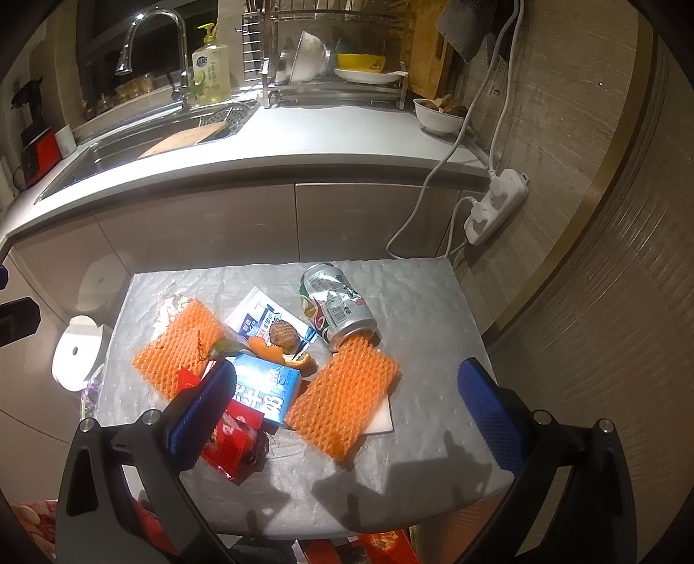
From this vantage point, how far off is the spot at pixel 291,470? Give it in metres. 0.238
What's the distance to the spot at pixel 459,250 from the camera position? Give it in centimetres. 54.1
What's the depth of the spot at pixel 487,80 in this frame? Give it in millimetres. 278
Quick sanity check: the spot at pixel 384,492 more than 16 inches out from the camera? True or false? false
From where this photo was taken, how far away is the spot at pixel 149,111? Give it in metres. 0.630
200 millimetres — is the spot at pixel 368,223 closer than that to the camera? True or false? false
